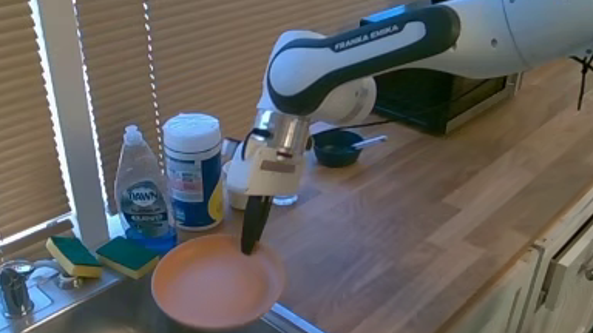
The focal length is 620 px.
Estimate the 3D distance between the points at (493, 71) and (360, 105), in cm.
18.7
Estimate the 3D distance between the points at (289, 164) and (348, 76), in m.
0.26
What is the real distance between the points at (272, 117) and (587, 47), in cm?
41.8
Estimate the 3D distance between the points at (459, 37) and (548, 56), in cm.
10.5
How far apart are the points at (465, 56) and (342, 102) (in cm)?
17.4
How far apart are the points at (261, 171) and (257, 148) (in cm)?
4.5
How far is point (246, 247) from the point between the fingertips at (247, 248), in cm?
0.8
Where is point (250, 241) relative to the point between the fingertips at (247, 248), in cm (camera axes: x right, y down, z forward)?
0.5, -1.4, -1.4
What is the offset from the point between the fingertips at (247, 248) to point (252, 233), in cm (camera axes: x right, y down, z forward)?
0.7, -2.6, -1.7
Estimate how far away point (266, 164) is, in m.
0.94
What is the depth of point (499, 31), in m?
0.72
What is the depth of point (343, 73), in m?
0.78
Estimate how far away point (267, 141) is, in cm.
93.7
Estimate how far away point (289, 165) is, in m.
1.01
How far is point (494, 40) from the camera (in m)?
0.72
